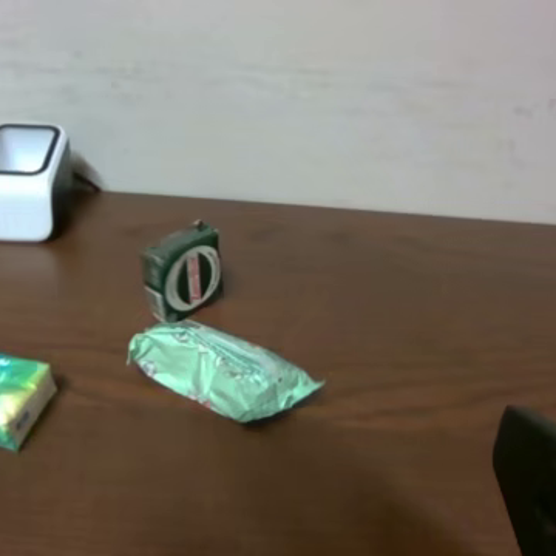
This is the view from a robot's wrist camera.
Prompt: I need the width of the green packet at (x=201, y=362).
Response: Around 4.7 cm across.

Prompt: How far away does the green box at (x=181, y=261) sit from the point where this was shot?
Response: About 37.2 cm.

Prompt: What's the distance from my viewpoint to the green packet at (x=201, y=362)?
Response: That's 31.3 cm.

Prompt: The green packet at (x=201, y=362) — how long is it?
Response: That's around 10.6 cm.

